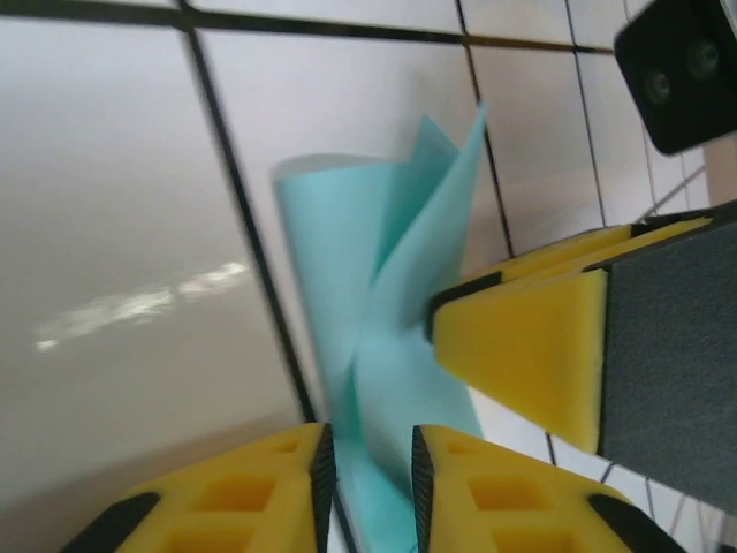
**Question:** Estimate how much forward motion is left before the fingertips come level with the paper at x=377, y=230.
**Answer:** 1.7 in

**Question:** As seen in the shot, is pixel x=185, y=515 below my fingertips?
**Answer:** yes

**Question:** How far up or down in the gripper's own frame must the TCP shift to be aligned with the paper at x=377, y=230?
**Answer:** up 1.2 in

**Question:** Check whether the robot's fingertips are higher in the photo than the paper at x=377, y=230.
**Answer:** no

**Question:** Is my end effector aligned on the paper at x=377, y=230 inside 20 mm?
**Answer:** no

